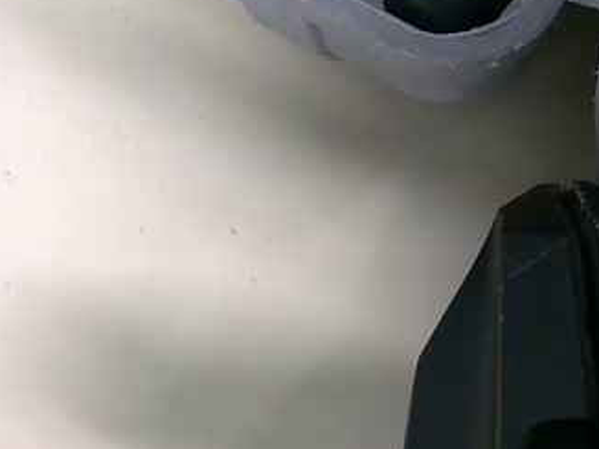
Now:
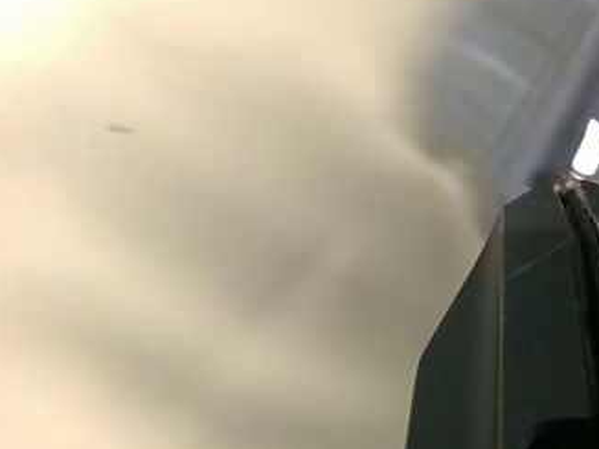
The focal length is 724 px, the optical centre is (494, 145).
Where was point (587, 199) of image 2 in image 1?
on the gripper
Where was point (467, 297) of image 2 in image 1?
on the gripper
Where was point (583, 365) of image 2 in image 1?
on the gripper
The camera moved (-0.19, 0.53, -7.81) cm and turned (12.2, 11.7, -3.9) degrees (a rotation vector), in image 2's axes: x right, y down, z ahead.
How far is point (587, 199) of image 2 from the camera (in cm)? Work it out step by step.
Match in image 1: it moves with the camera, so can't triangulate
Estimated depth: about 8.3 cm
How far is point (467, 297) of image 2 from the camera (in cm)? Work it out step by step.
Match in image 1: it moves with the camera, so can't triangulate
Estimated depth: about 7.1 cm
